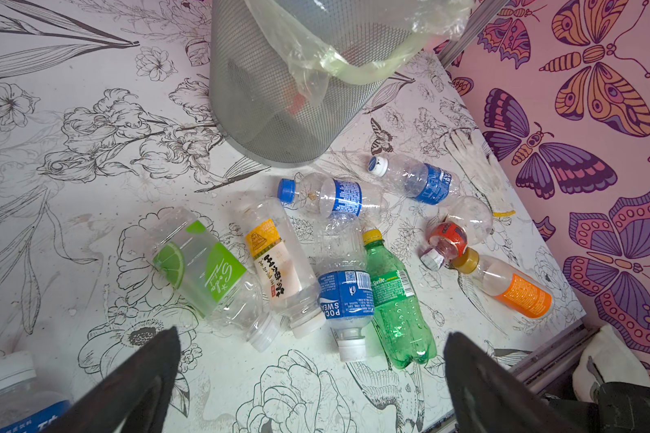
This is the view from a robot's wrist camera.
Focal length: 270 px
Which object has less sideways clearance from the picture's left border, the white-lidded bottle at pixel 278,255 or the lime-green label at pixel 392,289?
the white-lidded bottle

To crop away whatever lies beyond the white-lidded bottle at pixel 278,255, on the side opposite the yellow-labelled bottle at pixel 496,277, which edge of the image would you trim, right or left?
left

If the image is turned a quarter turn counterclockwise, does the lime-green label at pixel 392,289 end up higher or lower than the yellow-labelled bottle at pixel 496,277?
lower

If a horizontal line swept up the image from its bottom edge, which would it touch first, the green bottle at pixel 401,326 or the white-lidded bottle at pixel 278,255?
the green bottle

